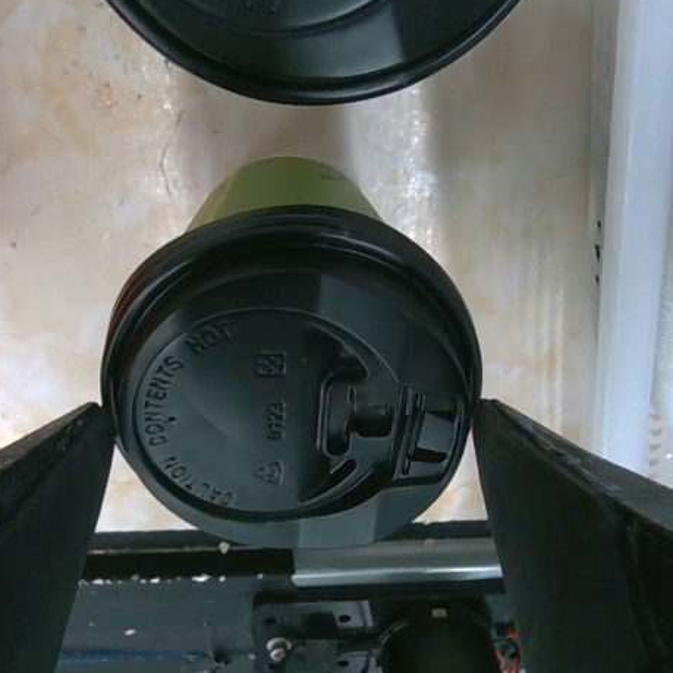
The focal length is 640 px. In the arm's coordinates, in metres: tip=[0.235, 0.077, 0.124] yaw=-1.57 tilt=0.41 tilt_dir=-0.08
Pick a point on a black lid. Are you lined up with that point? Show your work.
Black lid: pixel (293, 361)
Spot straight below the gripper: (293, 412)
Offset right in the image ≈ 0.000 m
Offset up in the image ≈ 0.018 m
Image right, in the arm's axes = (cos(yaw), sin(yaw)) = (cos(-1.57), sin(-1.57)) = (0.001, -1.000)
Image up, in the arm's axes = (-sin(yaw), cos(yaw)) = (1.000, 0.001)
Move = offset right × image right + offset up × image up = 0.000 × (0.001, -1.000) + 0.018 × (1.000, 0.001) = (0.018, 0.000) m
New position = tip + move = (0.235, 0.077) + (0.018, 0.000) = (0.253, 0.077) m
Distance to move = √(0.018² + 0.000²) = 0.018 m
Lined up (within 0.02 m)? 0.018 < 0.02, so yes
